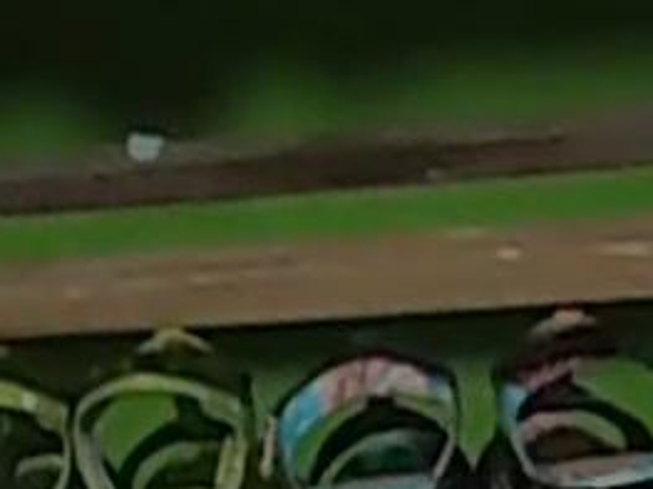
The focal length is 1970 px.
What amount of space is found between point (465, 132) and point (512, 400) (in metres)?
0.14

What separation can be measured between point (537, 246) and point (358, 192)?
172 mm

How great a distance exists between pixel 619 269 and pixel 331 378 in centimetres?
13.4

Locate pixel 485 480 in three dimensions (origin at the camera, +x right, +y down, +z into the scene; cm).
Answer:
(7.8, 11.6, 96.4)

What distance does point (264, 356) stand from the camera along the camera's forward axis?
2.812ft

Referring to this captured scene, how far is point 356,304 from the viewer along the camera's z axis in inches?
32.09

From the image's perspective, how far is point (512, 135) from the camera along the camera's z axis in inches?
36.86

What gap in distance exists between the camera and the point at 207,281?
821mm

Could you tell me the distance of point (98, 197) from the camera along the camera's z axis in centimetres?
98.9

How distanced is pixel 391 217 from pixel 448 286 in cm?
14.9

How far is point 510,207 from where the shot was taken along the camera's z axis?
0.95 metres

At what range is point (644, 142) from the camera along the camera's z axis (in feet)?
3.09

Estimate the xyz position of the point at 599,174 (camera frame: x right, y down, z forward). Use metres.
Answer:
(0.129, -0.033, 0.935)

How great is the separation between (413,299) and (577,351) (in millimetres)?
87

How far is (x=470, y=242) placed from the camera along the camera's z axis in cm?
79.7

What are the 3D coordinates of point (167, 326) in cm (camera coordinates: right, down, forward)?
(-6.8, 3.5, 83.9)

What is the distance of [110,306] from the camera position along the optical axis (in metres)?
0.83

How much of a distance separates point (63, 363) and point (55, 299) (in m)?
0.04
